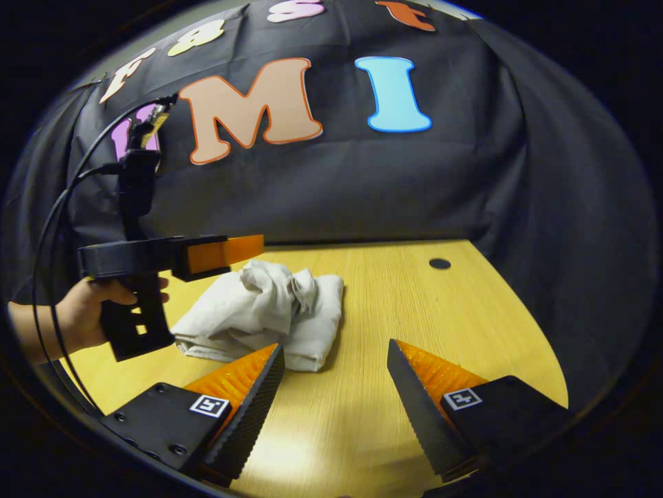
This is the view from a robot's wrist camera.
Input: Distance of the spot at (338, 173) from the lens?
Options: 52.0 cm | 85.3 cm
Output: 52.0 cm
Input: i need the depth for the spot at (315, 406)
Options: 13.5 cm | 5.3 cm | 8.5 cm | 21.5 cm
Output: 21.5 cm
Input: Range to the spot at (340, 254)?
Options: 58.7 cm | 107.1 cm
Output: 58.7 cm
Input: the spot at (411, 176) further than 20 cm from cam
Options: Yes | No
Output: Yes
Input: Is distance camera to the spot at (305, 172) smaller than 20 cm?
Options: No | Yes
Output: No
